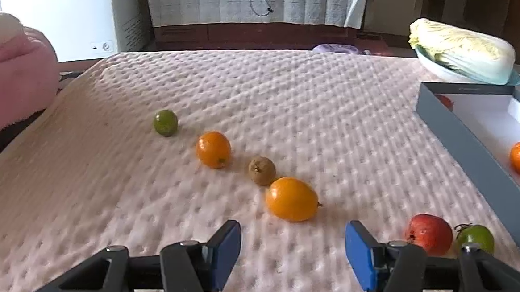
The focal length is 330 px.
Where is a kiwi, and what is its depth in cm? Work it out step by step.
Location: (262, 170)
Opposite edges: (252, 180), (272, 161)
Size in pixels = √((272 − 252)² + (180 − 161)²) = 28 px
Physical size ≈ 2.3 cm
Depth = focal length × physical size / size in pixels = 330 × 2.3 / 28 = 27.1 cm
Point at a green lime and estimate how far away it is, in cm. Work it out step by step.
Location: (165, 123)
Opposite edges: (165, 109), (165, 137)
Size in pixels = 137 − 109 = 28 px
Physical size ≈ 2.9 cm
Depth = focal length × physical size / size in pixels = 330 × 2.9 / 28 = 34.2 cm
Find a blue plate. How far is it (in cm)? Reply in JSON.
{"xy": [437, 67], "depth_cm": 47.1}
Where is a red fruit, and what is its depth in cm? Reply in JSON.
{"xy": [429, 233], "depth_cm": 21.1}
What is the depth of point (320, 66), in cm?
50.7
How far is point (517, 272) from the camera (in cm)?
7.3
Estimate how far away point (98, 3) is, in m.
1.370
